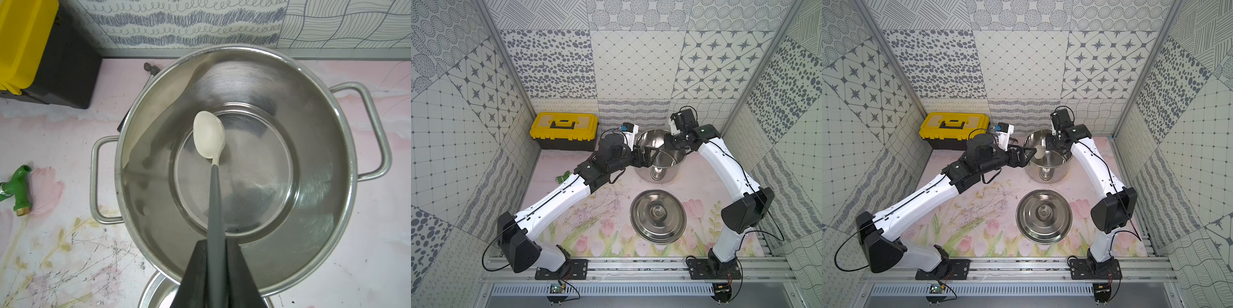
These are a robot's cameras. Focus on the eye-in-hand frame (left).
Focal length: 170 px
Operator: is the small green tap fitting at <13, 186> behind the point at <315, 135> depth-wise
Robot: Yep.
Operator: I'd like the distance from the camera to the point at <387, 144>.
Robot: Measured from the camera, the point at <387, 144> is 15.6 cm away.
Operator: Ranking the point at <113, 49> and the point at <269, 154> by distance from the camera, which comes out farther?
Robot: Comparing the point at <113, 49> with the point at <269, 154>, the object at greater depth is the point at <113, 49>.
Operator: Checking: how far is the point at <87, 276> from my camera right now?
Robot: The point at <87, 276> sits 37.8 cm from the camera.
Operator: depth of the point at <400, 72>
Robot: The z-distance from the camera to the point at <400, 72> is 31.8 cm.
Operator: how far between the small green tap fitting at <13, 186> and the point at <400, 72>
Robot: The distance separating the small green tap fitting at <13, 186> and the point at <400, 72> is roughly 86.1 cm.
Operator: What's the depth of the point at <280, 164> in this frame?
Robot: The z-distance from the camera to the point at <280, 164> is 33.2 cm.
